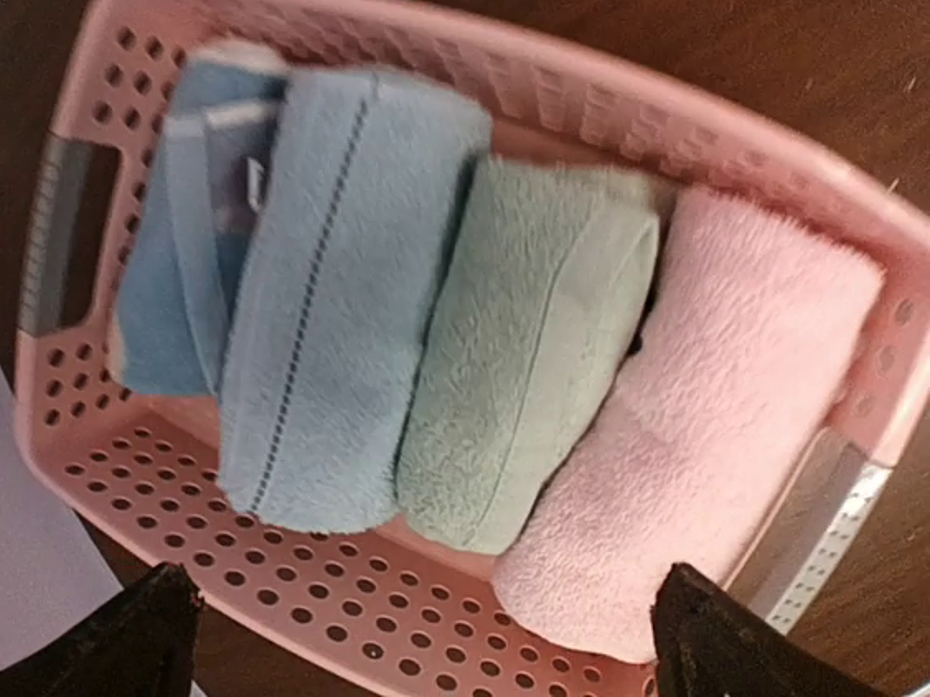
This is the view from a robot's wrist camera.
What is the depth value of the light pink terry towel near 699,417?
13.7 cm
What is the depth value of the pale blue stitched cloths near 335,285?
16.1 cm
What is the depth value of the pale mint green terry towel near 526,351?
15.4 cm
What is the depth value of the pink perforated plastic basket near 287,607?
18.5 cm
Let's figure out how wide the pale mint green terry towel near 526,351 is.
5.9 cm
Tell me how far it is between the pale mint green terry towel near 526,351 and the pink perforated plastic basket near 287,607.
13.0 cm
